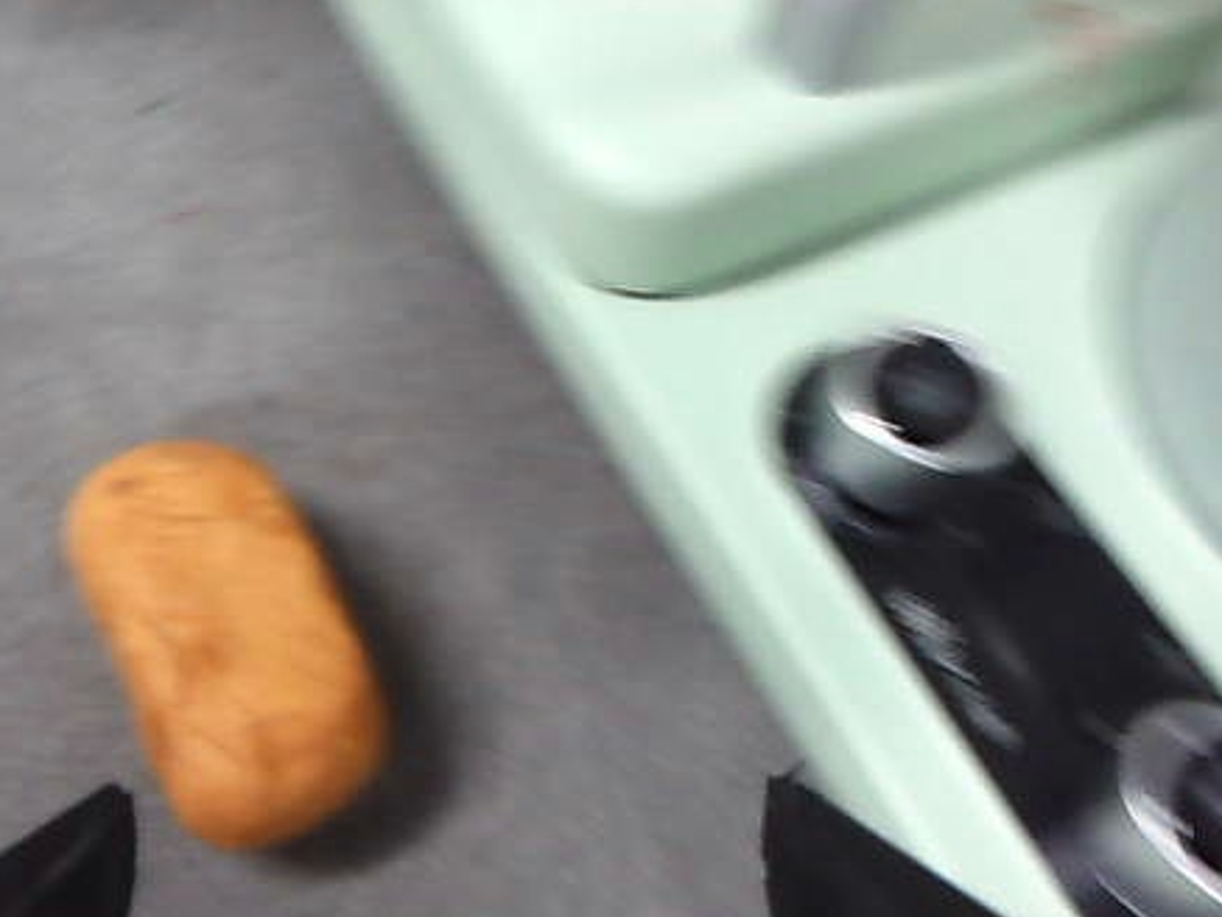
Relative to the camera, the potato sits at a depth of 25.3cm.
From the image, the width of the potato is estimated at 4.6cm.
